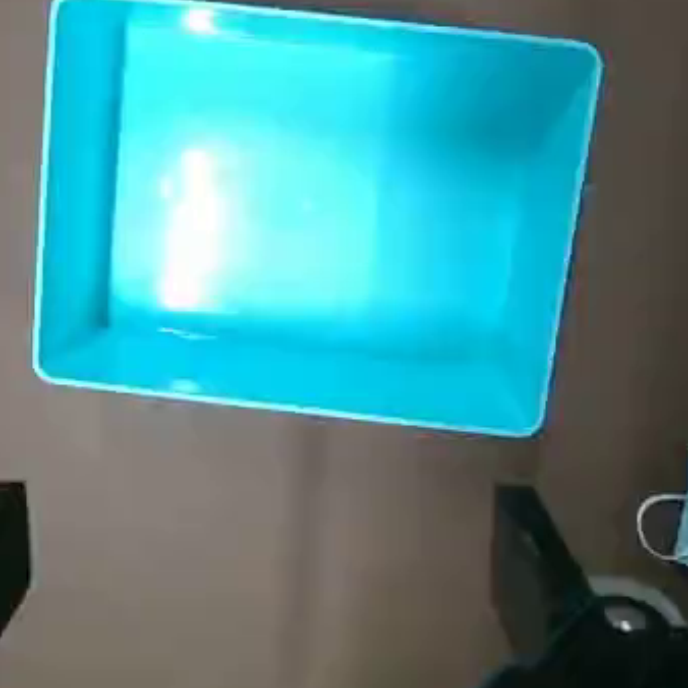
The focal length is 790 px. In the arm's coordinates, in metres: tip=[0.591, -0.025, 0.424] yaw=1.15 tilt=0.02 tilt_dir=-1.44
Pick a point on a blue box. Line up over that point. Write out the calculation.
Blue box: at (310, 210)
Where the gripper would land: (315, 231)
Error right in the picture: about -0.003 m
Error up in the picture: about 0.015 m
Picture right, in the arm's axes = (cos(yaw), sin(yaw)) = (cos(1.15), sin(1.15)) = (0.408, 0.913)
Picture up, in the arm's axes = (-sin(yaw), cos(yaw)) = (-0.913, 0.408)
Move = error right * picture right + error up * picture up = -0.003 * (0.408, 0.913) + 0.015 * (-0.913, 0.408) = (-0.015, 0.003) m
Target = tip + move = (0.591, -0.025) + (-0.015, 0.003) = (0.576, -0.022) m
Length of the move = sqrt((-0.015)^2 + 0.003^2) = 0.015 m
Lined up to begin with (within 0.02 m)? 0.015 < 0.02, so yes
